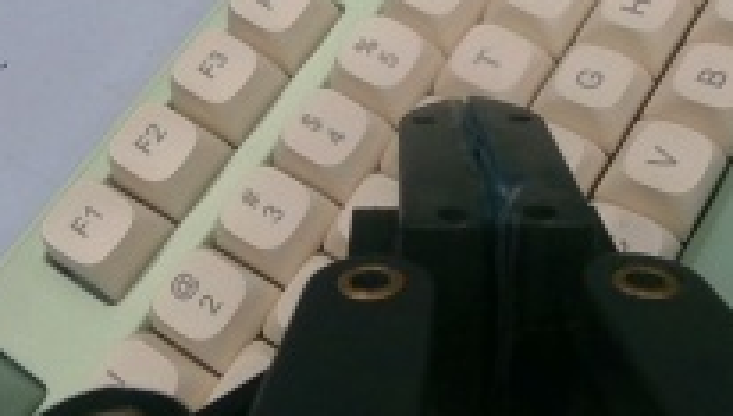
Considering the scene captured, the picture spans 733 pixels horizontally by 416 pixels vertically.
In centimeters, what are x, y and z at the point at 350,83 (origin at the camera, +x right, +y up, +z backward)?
(-0.3, 2.4, -14.9)

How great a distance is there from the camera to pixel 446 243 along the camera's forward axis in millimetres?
84

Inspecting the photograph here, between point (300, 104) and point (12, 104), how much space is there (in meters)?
0.111

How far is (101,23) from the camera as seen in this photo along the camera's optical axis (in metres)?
0.225

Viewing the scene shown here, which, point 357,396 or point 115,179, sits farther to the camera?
point 115,179

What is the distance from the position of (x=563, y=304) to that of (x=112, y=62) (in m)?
0.169

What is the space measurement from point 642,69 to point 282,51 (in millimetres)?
70

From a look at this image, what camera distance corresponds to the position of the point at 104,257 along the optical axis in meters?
0.142

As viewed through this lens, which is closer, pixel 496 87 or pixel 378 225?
pixel 378 225

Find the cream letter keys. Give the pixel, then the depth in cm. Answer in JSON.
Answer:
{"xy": [596, 58], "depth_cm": 14.1}

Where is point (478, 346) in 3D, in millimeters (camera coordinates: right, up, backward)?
(13, -16, -87)

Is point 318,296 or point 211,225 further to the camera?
point 211,225

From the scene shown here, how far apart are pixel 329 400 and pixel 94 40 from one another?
18.6cm

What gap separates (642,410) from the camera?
0.209 feet

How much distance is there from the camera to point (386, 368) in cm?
6.6

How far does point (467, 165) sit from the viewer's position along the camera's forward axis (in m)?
0.097

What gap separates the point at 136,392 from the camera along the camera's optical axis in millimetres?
68

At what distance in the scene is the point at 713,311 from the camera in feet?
0.235
